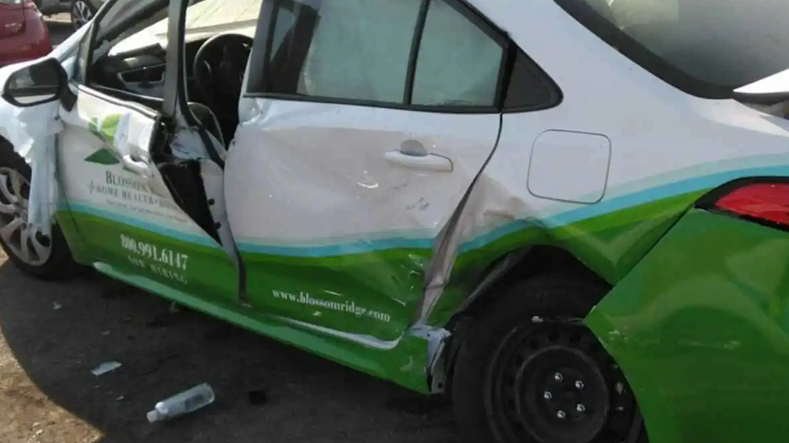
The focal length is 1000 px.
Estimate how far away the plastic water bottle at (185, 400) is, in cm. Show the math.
Opposite edges: (147, 419), (214, 390)
Physical span ≈ 26.5 cm
Span in the image = √((214 − 147)² + (419 − 390)²) = 73 px
Distance from the camera = focal length × physical span / span in the image = 1000 × 26.5 / 73 = 363.0 cm
